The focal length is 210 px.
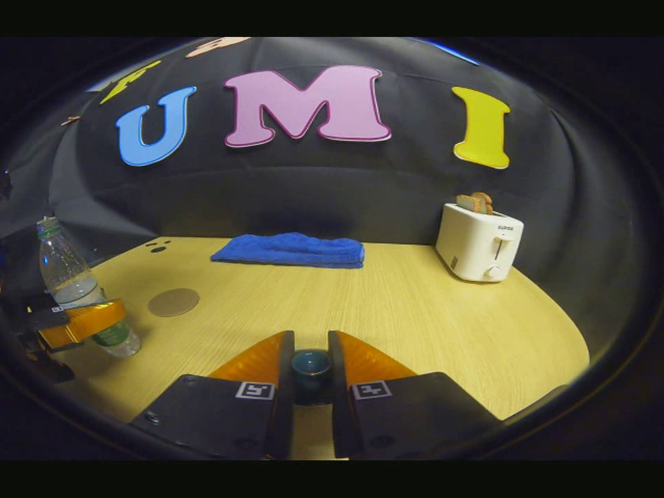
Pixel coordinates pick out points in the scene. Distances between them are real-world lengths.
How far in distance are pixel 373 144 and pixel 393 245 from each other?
0.297 m

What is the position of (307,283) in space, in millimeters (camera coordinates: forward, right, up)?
(366, -43, -69)

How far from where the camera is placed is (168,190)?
45.2cm

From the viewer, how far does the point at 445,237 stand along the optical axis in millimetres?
433

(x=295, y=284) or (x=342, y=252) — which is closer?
(x=295, y=284)

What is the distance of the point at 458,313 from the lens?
281 mm

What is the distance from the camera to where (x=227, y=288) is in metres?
0.333

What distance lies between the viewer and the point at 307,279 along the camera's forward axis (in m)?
0.382

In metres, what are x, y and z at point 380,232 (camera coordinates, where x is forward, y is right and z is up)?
(0.522, 0.124, 0.048)

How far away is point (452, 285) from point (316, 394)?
0.379 meters

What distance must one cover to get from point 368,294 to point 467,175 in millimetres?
429

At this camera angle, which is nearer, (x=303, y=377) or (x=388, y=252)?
(x=303, y=377)

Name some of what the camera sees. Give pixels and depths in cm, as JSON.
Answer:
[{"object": "teacup lid", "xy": [310, 365], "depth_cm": 9.6}]

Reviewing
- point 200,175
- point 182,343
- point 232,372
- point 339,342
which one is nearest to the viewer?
point 232,372

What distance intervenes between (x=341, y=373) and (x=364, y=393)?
2.4 centimetres

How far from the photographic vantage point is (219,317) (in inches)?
10.09

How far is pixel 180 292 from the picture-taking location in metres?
0.300

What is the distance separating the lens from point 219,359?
7.14 inches
